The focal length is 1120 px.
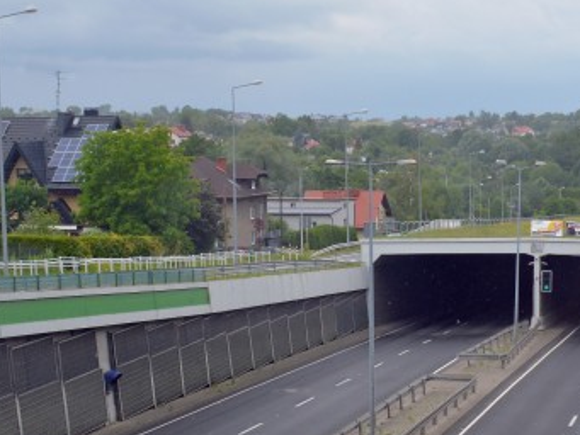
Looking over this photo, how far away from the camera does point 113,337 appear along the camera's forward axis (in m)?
42.9

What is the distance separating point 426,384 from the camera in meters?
48.4

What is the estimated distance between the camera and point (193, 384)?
160ft

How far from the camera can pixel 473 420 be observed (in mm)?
41697

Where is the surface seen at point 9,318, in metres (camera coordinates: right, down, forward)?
(-8.53, 3.16, 36.03)

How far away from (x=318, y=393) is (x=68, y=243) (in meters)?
14.9

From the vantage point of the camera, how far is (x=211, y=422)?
4289cm

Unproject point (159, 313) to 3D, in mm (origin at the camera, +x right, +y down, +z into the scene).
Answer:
(-5005, 3780, 44653)

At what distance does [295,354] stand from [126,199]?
15.5m

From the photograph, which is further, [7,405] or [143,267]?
[143,267]

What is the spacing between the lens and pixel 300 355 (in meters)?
59.3

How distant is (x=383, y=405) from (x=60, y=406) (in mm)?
11853

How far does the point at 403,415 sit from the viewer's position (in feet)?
136

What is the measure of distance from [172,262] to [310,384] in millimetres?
8670

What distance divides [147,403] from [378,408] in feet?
29.8

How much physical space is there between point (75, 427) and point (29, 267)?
5792 millimetres

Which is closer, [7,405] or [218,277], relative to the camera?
[7,405]

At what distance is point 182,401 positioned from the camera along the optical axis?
46901mm

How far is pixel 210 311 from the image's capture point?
159 feet

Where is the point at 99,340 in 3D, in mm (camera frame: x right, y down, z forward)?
(-6853, 4548, 42181)

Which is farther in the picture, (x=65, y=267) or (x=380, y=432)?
(x=65, y=267)
